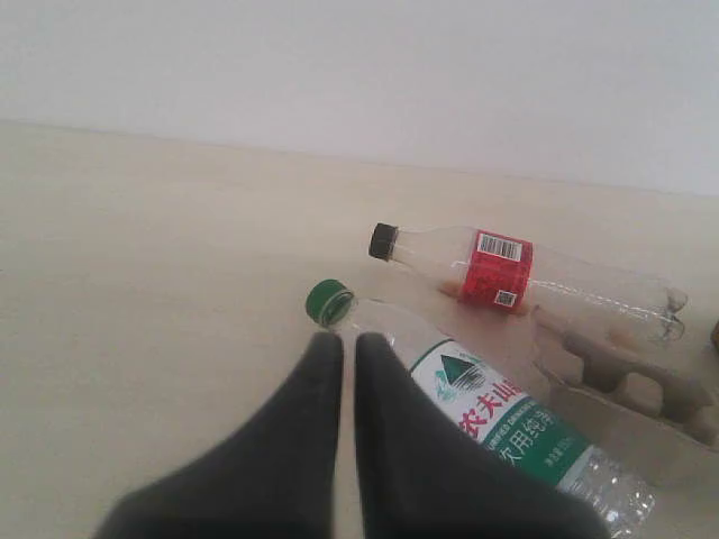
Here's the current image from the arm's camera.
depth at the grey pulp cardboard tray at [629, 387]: 13.8 in.
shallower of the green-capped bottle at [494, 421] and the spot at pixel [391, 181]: The green-capped bottle at [494, 421].
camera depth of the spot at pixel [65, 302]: 15.9 in.
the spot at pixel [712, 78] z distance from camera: 25.5 in.
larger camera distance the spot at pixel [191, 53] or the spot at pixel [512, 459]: The spot at pixel [191, 53].
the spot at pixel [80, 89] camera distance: 24.3 in.
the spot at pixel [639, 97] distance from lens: 26.0 in.
